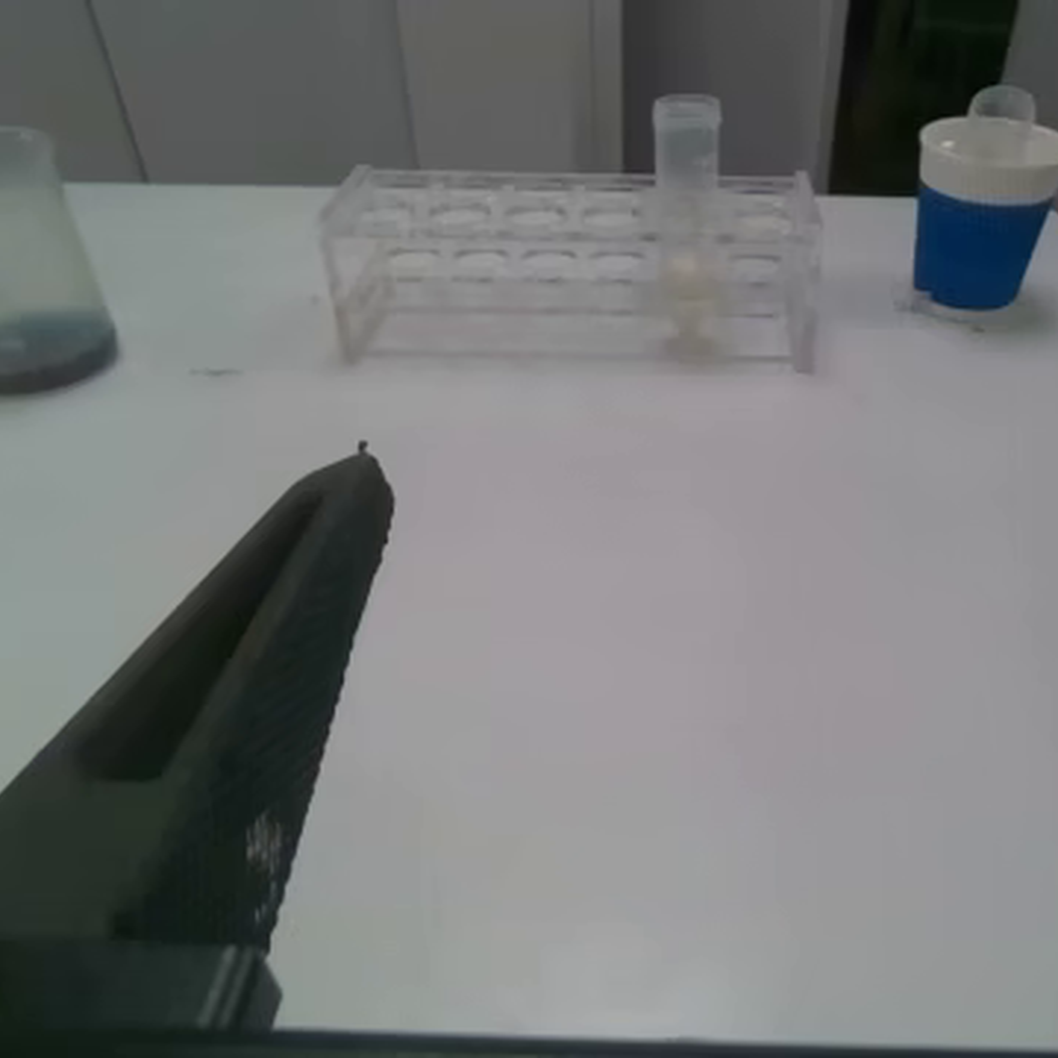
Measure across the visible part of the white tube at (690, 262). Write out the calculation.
Real size ≈ 12.4 cm
Edges: (685, 94), (694, 359)
Apparent size = sqrt((694 - 685)^2 + (359 - 94)^2) = 265 px
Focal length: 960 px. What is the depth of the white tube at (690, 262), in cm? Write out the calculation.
Depth = focal length * real size / apparent size = 960 * 12.4 / 265 = 44.9 cm
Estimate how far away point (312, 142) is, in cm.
135.5
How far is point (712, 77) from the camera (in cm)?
122.2
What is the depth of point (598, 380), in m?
0.47
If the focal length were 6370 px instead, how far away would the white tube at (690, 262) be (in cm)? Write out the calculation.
Depth = focal length * real size / apparent size = 6370 * 12.4 / 265 = 298.1 cm
